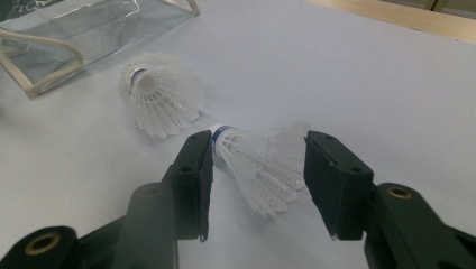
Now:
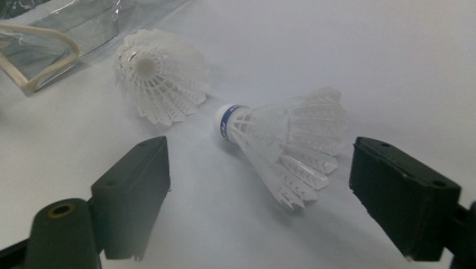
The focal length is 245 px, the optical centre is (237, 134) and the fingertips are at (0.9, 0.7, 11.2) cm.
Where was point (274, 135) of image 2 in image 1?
[256, 153]
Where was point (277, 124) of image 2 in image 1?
[259, 145]
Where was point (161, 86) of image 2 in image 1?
[159, 101]
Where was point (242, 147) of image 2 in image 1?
[227, 162]
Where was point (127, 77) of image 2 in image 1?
[130, 92]
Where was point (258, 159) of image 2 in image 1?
[241, 174]
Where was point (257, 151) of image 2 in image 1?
[240, 167]
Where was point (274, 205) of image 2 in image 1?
[252, 215]
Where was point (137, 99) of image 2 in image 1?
[138, 112]
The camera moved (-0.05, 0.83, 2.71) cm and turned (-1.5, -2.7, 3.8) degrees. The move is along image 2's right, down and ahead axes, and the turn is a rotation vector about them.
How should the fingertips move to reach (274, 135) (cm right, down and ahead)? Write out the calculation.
In image 1: (256, 153)
Lens distortion: small, but the shift is too small to rely on once the turn is undone
Depth ≈ 14.3 cm
Right of the camera = (x - centre x) · depth / focal length = (274 - 237) · 14.3 / 245 = 2.2 cm
Down from the camera = (y - centre y) · depth / focal length = (135 - 134) · 14.3 / 245 = 0.1 cm
Offset = (right, down, depth) - fingertips = (2.2, 0.1, 14.3) - (0.9, 0.7, 11.2) = (1.3, -0.6, 3.1) cm
Between the fingers? no
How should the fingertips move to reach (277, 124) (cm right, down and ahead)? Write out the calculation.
In image 1: (259, 145)
Lens distortion: small
With the camera's turn undone = (259, 145) rotated by (1.5, 2.7, -3.8) degrees = (271, 137)
Parallax in y = 137 - 124 = 13 px
Pixels from centre = 137 - 134 = 3 px
Depth = (focal length · move down - pixels from centre · move ahead) / parallax = (245 · 0.83 - 3 · 2.71) / 13 = (203.35 - 8.13) / 13 = 195.22 / 13 = 15.0 cm
Right of the camera = (x - centre x) · depth / focal length = (277 - 237) · 15.0 / 245 = 2.4 cm
Down from the camera = (y - centre y) · depth / focal length = (124 - 134) · 15.0 / 245 = -0.6 cm
Offset = (right, down, depth) - fingertips = (2.4, -0.6, 15.0) - (0.9, 0.7, 11.2) = (1.5, -1.3, 3.8) cm
Between the fingers? no
